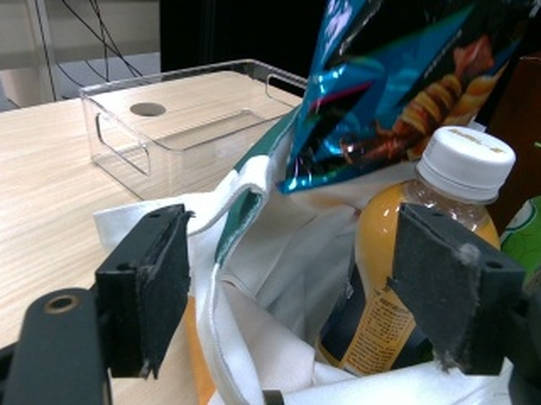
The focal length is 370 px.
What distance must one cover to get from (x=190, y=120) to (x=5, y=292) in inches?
12.77

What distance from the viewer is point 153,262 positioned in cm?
7.4

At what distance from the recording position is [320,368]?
191 millimetres

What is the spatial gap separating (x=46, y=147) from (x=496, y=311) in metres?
0.445

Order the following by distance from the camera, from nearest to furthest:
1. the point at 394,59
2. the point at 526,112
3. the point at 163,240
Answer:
the point at 163,240 < the point at 394,59 < the point at 526,112

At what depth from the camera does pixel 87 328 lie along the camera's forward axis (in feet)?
0.189

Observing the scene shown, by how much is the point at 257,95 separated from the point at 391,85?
0.481m

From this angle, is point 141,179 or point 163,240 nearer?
point 163,240

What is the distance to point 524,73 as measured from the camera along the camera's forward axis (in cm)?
18.9

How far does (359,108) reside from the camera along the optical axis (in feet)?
0.565

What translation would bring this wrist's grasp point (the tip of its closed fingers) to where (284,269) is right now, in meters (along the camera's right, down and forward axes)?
(0.002, 0.037, 0.131)

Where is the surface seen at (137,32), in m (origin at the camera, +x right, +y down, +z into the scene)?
(-0.604, -0.772, 1.649)

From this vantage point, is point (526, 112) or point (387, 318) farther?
point (526, 112)

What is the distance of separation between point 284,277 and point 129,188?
0.192m

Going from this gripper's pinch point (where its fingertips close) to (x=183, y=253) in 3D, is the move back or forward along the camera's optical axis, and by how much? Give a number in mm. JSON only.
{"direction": "back", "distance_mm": 21}

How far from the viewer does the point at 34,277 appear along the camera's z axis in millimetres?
257

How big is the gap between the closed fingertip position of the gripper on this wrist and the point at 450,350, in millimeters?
54

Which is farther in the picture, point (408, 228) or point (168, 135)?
point (168, 135)

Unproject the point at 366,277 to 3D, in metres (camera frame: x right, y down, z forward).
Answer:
(0.044, 0.035, 0.171)

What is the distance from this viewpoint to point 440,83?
17.2 centimetres

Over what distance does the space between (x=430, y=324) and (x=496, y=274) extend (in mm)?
23

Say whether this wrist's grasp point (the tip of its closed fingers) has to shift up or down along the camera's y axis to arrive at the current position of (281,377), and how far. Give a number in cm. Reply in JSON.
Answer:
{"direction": "down", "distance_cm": 8.3}

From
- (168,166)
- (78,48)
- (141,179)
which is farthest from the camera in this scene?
(78,48)

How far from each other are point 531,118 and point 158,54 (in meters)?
1.853

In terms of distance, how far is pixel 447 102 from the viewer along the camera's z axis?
0.581 ft

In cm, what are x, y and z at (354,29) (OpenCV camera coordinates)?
(3.6, -7.4, 15.7)

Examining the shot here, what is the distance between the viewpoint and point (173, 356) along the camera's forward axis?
8.86 inches
